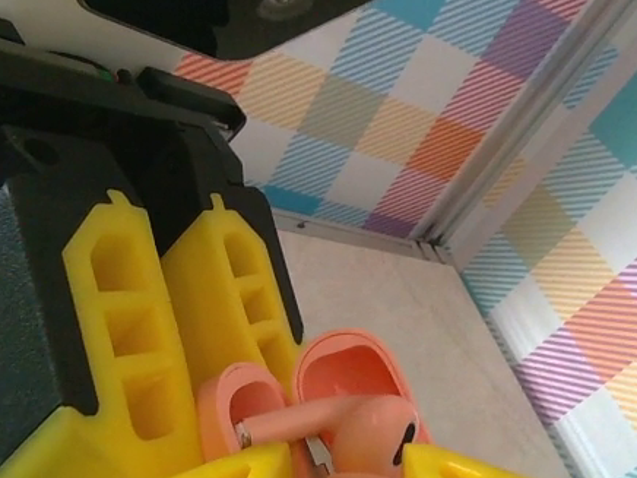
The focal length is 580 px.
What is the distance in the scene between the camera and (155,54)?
13.4 cm

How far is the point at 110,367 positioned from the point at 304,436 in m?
0.037

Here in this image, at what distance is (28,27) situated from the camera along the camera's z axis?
109 millimetres

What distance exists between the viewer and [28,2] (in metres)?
0.105

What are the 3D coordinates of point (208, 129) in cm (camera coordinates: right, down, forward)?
(-2.5, -2.5, 13.3)

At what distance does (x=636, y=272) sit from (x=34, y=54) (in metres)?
0.660

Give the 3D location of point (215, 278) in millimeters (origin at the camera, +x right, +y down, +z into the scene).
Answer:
(-21, 8, 117)

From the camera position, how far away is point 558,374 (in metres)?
0.675

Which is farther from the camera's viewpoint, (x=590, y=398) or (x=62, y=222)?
(x=590, y=398)

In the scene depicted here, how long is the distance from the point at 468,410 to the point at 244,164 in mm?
402

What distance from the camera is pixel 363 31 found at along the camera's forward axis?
0.655 m

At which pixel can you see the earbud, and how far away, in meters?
[370,439], 0.098 meters

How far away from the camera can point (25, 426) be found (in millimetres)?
82

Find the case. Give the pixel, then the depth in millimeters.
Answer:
(358, 361), 114 millimeters

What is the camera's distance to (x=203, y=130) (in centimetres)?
13.2

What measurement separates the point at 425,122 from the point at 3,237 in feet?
2.377

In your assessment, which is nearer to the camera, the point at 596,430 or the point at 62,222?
the point at 62,222

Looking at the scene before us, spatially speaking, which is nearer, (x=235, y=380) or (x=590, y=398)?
(x=235, y=380)

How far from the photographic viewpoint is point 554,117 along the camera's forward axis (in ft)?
2.504
